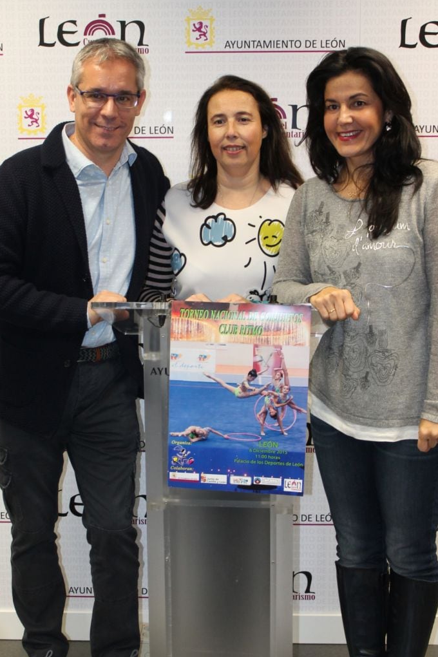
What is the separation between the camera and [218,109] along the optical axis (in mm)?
1818

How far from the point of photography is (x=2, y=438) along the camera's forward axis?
1.88 meters

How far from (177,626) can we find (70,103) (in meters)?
1.38

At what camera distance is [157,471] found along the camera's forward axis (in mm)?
1555

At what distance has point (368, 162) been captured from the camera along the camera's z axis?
164 cm

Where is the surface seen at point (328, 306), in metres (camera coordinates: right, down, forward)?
(0.23, -0.05, 1.43)

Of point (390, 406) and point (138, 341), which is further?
point (138, 341)

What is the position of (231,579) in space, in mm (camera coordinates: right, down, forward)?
(29, 587, 1587)

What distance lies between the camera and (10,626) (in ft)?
8.30

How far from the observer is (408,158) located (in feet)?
5.17

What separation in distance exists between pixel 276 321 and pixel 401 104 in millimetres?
618

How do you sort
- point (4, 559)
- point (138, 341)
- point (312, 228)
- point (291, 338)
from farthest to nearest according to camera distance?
point (4, 559)
point (138, 341)
point (312, 228)
point (291, 338)

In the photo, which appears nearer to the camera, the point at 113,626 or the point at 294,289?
the point at 294,289

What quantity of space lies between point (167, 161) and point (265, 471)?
1.37 meters

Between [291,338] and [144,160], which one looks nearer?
[291,338]

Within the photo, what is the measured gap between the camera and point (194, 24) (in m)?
2.30

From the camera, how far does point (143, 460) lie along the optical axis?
2.51 meters

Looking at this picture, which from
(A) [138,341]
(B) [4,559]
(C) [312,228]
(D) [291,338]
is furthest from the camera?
(B) [4,559]

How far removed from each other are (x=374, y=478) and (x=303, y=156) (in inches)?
49.1

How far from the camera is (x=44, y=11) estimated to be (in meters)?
2.29

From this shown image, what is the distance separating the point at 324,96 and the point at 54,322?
87cm

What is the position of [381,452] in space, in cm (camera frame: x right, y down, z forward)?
(38, 29, 159)

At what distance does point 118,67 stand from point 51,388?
87 centimetres
